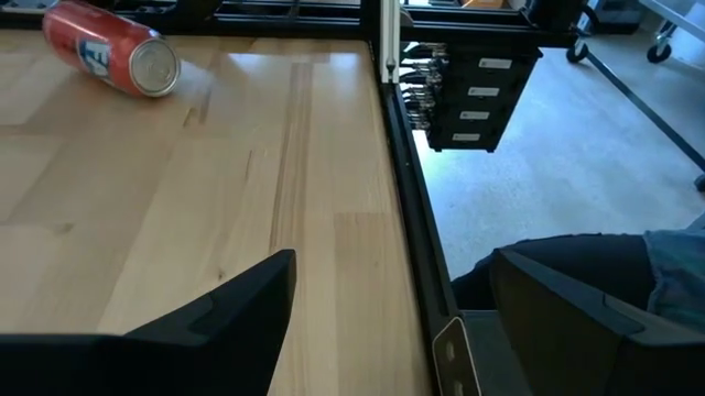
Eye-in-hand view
Question for the scene: gripper goes 14 centimeters ahead in its facing direction — is the can located at <108, 45> still beyond it? (yes/no)
Yes.

